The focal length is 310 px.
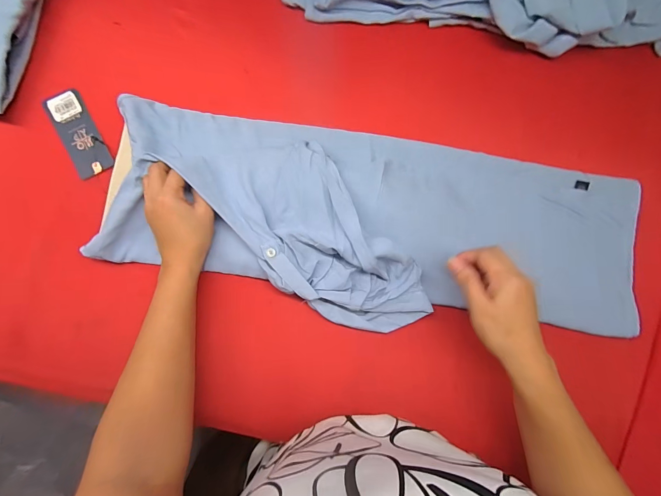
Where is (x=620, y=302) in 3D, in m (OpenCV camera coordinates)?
(0.363, 0.069, 0.390)

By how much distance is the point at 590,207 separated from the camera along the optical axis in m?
0.412

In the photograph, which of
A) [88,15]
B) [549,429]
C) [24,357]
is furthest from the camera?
[88,15]

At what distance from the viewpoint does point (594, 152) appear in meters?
0.482

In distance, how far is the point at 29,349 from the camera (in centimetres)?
37.8

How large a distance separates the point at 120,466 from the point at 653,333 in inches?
23.88

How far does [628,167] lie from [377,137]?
0.384m

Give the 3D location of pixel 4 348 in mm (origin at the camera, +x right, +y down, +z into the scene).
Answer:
(-388, 120, 370)

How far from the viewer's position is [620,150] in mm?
470

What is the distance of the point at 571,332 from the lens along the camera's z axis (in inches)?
15.52

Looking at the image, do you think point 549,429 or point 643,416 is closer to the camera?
point 549,429

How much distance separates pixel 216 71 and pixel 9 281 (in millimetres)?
385

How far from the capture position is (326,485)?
8.39 inches

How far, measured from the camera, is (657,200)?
43.7cm

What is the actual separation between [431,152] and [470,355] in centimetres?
26.6

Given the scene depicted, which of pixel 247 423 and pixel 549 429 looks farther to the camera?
pixel 247 423

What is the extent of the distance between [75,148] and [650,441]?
2.645ft

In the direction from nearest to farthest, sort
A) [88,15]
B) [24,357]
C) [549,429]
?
[549,429] < [24,357] < [88,15]

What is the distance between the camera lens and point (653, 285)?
416 millimetres

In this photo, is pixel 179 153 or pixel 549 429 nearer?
pixel 549 429

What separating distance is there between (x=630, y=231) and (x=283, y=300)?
1.519 feet

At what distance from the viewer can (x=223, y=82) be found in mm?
479

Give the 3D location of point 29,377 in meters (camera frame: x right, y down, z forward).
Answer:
(-0.373, 0.160, 0.386)
